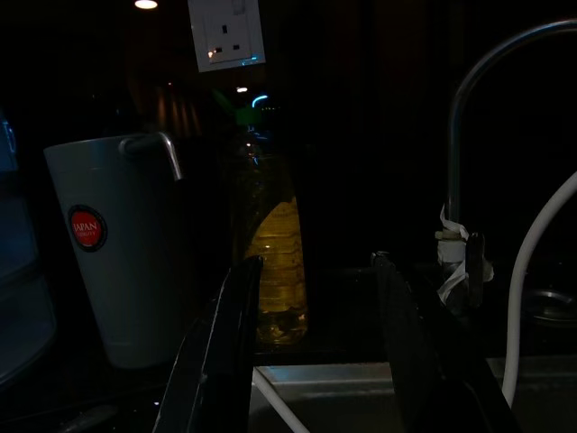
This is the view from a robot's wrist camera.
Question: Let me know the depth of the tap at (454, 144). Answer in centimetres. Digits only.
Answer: 36.4

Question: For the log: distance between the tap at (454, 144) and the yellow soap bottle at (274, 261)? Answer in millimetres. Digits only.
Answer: 226

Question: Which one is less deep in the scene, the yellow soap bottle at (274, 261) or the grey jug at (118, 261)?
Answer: grey jug

